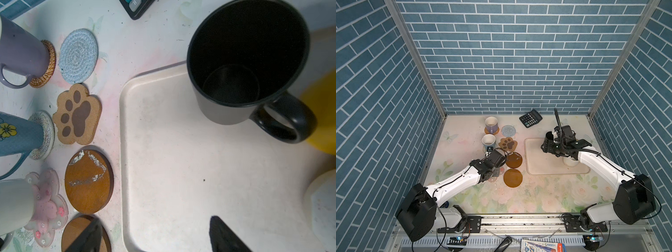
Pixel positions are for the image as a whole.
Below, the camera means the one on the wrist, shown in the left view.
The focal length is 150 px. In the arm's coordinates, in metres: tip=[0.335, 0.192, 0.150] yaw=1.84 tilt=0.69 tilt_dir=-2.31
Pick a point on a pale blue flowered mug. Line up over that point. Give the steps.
Pale blue flowered mug: pixel (2, 134)
Where the gripper would land: (189, 185)
Offset right in the image ≈ -0.304 m
Offset up in the image ≈ 0.078 m
Image right, in the arm's axes = (cos(yaw), sin(yaw)) = (cos(1.84), sin(1.84)) = (-0.266, 0.964)
Image up, in the arm's axes = (-sin(yaw), cos(yaw)) = (-0.964, -0.266)
Move = offset right × image right + offset up × image up = -0.304 × (-0.266, 0.964) + 0.078 × (-0.964, -0.266) = (0.006, -0.314) m
Goal = tip + move = (0.335, 0.192) + (0.006, -0.314) = (0.341, -0.122) m
Length of the move = √(0.006² + (-0.314)²) = 0.314 m
Lined up to begin with (within 0.02 m)? 0.314 ≥ 0.02, so no
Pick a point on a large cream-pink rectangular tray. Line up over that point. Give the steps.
Large cream-pink rectangular tray: pixel (167, 161)
Where the gripper would land: (189, 185)
Offset right in the image ≈ -0.032 m
Offset up in the image ≈ 0.032 m
Image right, in the arm's axes = (cos(yaw), sin(yaw)) = (cos(1.84), sin(1.84)) = (-0.266, 0.964)
Image up, in the arm's axes = (-sin(yaw), cos(yaw)) = (-0.964, -0.266)
Move = offset right × image right + offset up × image up = -0.032 × (-0.266, 0.964) + 0.032 × (-0.964, -0.266) = (-0.022, -0.039) m
Goal = tip + move = (0.335, 0.192) + (-0.022, -0.039) = (0.313, 0.153) m
Length of the move = √((-0.022)² + (-0.039)²) = 0.045 m
Lined up to begin with (within 0.02 m)? 0.045 ≥ 0.02, so no
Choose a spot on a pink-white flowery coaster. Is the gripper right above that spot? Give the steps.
Pink-white flowery coaster: pixel (47, 207)
Where the gripper would land: (189, 185)
Offset right in the image ≈ -0.306 m
Offset up in the image ≈ -0.064 m
Image right, in the arm's axes = (cos(yaw), sin(yaw)) = (cos(1.84), sin(1.84)) = (-0.266, 0.964)
Image up, in the arm's axes = (-sin(yaw), cos(yaw)) = (-0.964, -0.266)
Move = offset right × image right + offset up × image up = -0.306 × (-0.266, 0.964) + (-0.064) × (-0.964, -0.266) = (0.143, -0.278) m
Goal = tip + move = (0.335, 0.192) + (0.143, -0.278) = (0.478, -0.086) m
Length of the move = √(0.143² + (-0.278)²) = 0.313 m
Lined up (within 0.02 m)? 0.313 ≥ 0.02, so no
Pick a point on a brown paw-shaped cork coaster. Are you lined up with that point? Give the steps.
Brown paw-shaped cork coaster: pixel (78, 113)
Where the gripper would land: (189, 185)
Offset right in the image ≈ -0.218 m
Offset up in the image ≈ 0.120 m
Image right, in the arm's axes = (cos(yaw), sin(yaw)) = (cos(1.84), sin(1.84)) = (-0.266, 0.964)
Image up, in the arm's axes = (-sin(yaw), cos(yaw)) = (-0.964, -0.266)
Move = offset right × image right + offset up × image up = -0.218 × (-0.266, 0.964) + 0.120 × (-0.964, -0.266) = (-0.058, -0.242) m
Goal = tip + move = (0.335, 0.192) + (-0.058, -0.242) = (0.277, -0.050) m
Length of the move = √((-0.058)² + (-0.242)²) = 0.249 m
Lined up (within 0.02 m)? 0.249 ≥ 0.02, so no
